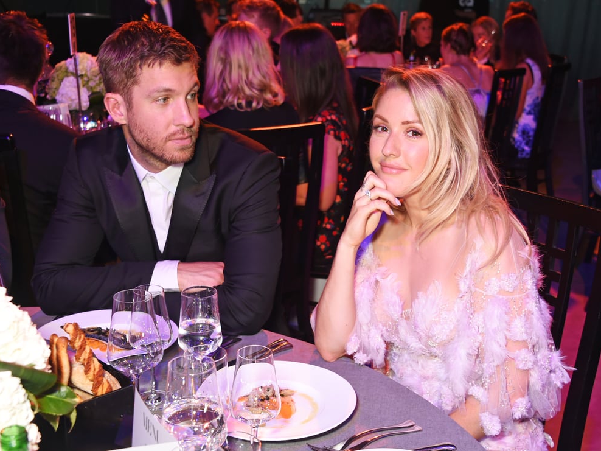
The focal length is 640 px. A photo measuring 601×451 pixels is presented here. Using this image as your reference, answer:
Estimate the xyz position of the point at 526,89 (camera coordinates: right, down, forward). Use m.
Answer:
(2.07, -1.24, 5.81)

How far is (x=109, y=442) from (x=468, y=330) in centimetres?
96

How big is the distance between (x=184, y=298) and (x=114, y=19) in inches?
137

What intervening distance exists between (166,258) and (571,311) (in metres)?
2.79

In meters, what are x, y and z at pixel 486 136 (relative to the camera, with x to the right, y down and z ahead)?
(1.54, -0.74, 5.26)

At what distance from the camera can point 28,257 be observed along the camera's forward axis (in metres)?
2.53

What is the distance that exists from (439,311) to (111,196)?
1.07 m

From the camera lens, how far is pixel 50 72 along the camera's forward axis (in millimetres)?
3520

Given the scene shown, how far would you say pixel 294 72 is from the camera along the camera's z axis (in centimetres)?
351

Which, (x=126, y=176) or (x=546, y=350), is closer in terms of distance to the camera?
(x=546, y=350)

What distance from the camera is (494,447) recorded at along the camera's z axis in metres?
1.63

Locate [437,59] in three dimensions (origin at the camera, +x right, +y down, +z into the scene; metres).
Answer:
(1.78, -2.15, 8.27)

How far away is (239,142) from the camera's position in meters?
2.09

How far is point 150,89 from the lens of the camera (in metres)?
1.93

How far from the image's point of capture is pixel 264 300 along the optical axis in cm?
178

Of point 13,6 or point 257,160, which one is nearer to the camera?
point 257,160

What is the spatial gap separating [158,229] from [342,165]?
1433 mm

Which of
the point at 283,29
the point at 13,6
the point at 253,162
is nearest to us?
the point at 253,162

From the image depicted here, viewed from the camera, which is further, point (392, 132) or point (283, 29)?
point (283, 29)

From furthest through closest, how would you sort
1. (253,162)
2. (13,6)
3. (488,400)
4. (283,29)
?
(13,6)
(283,29)
(253,162)
(488,400)

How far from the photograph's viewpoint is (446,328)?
1.66 m

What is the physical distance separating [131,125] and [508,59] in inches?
190

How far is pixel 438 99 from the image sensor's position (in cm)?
165
